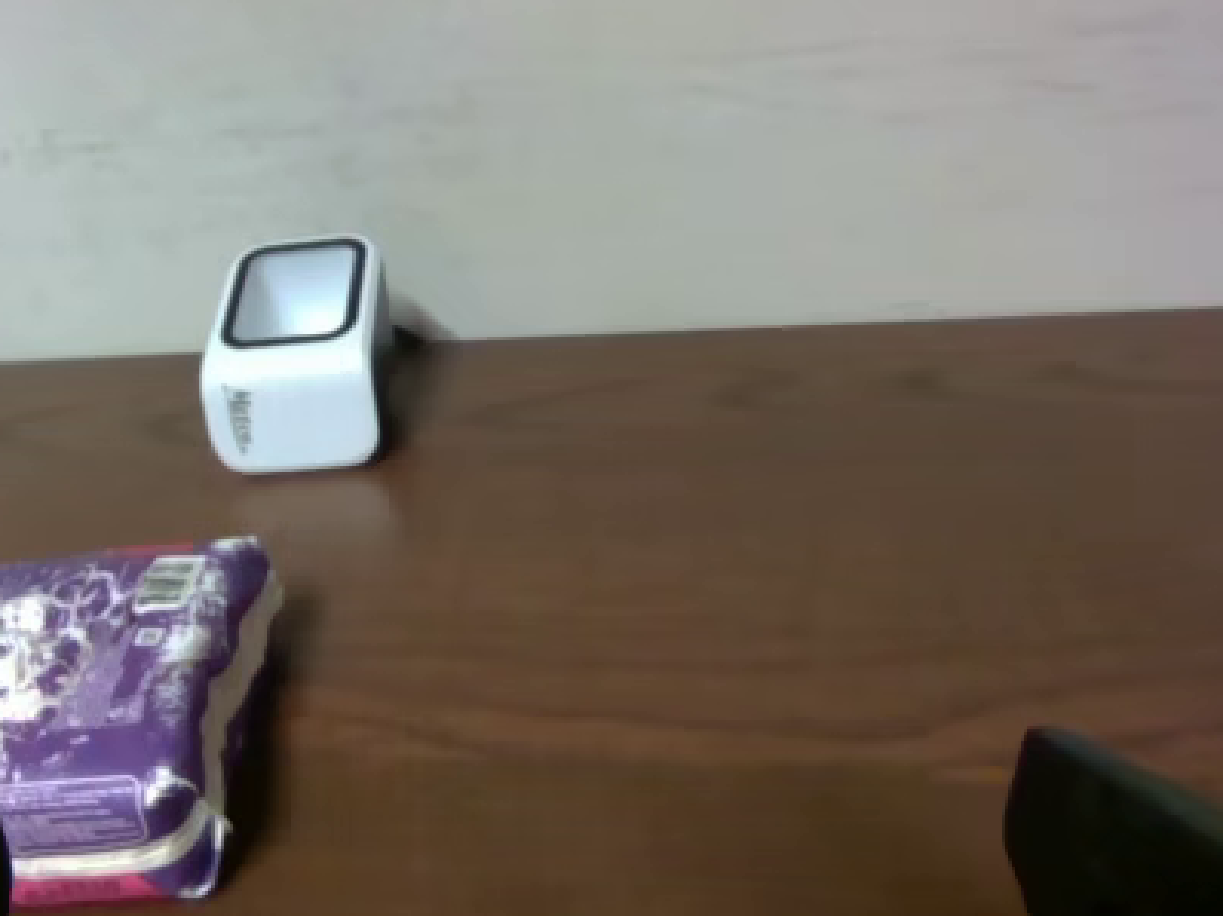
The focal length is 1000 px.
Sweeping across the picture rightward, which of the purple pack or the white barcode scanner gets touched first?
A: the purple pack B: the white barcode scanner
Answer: A
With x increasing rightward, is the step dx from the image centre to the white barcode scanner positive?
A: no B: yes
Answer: A
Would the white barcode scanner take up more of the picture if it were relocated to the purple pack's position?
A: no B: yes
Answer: B
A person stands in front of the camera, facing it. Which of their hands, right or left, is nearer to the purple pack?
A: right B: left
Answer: A
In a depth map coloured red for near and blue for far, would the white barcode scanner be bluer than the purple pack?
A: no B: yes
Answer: B
